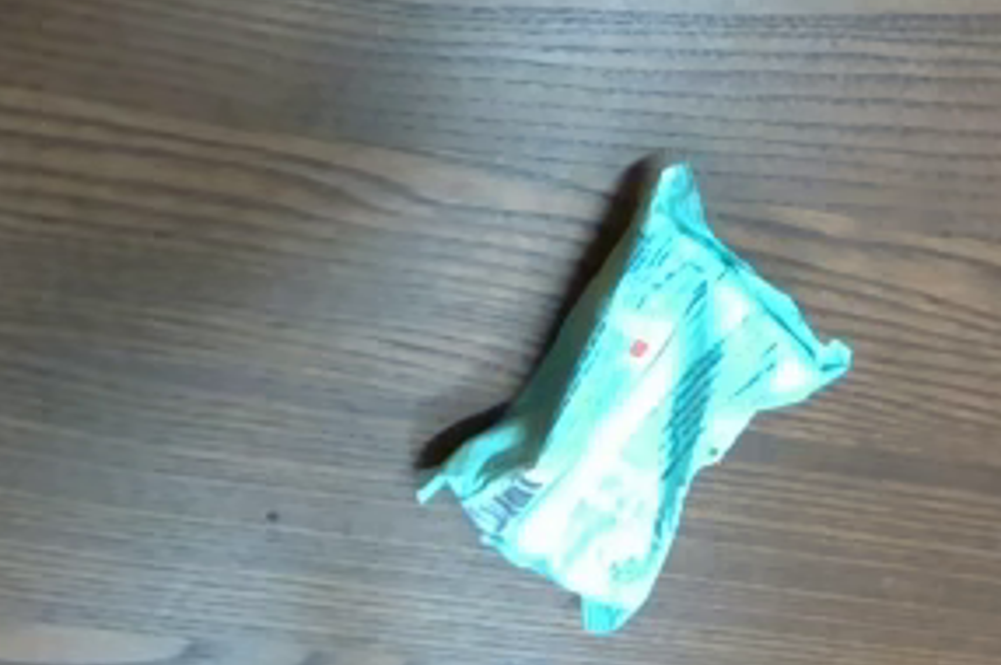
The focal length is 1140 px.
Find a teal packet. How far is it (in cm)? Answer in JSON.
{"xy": [687, 348], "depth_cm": 31.2}
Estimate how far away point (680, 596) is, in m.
0.375
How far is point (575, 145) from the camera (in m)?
0.326
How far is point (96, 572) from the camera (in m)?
0.346
